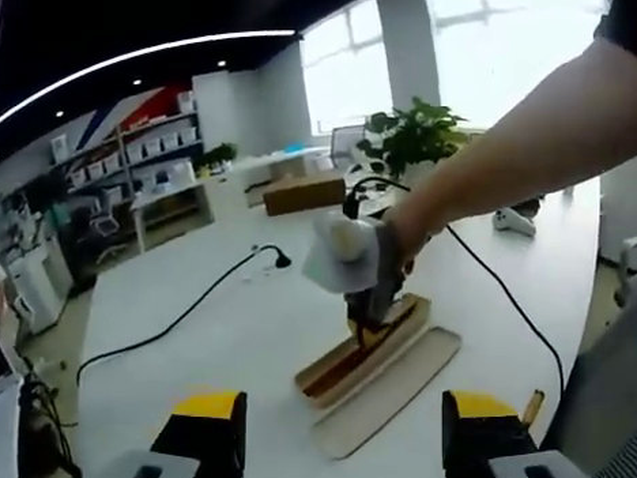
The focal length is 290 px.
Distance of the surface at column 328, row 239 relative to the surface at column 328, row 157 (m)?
around 3.2 meters
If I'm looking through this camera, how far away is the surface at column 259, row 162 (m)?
around 3.4 meters
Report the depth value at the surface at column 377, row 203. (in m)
around 1.0 meters
